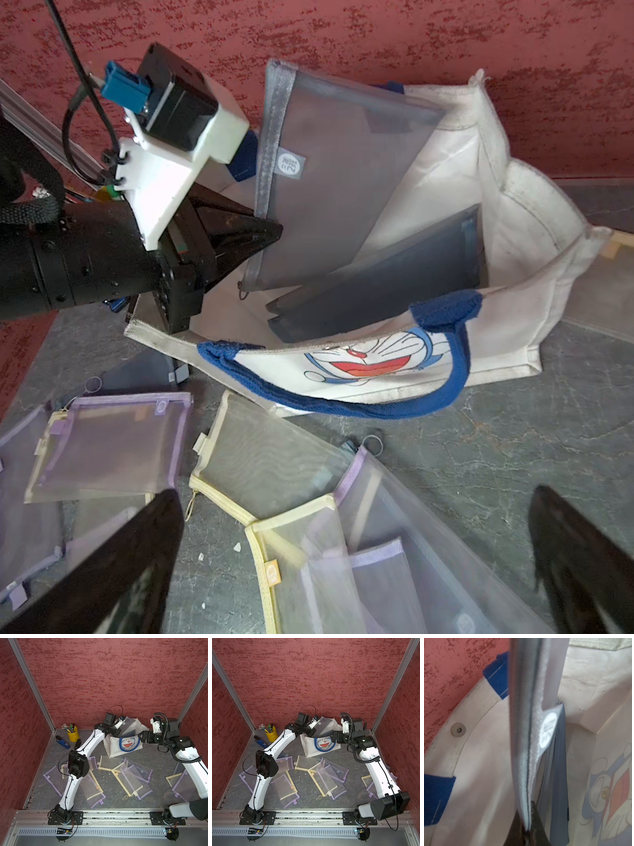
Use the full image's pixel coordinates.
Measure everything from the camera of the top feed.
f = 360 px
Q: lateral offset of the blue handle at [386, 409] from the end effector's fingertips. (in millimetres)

35 millimetres right

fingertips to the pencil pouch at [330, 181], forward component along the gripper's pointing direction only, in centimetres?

22.1 centimetres

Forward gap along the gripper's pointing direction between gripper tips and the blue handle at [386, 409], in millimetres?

206 millimetres

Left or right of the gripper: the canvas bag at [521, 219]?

right

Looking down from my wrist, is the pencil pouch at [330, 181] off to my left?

yes

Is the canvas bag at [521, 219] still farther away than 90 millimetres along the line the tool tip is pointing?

yes

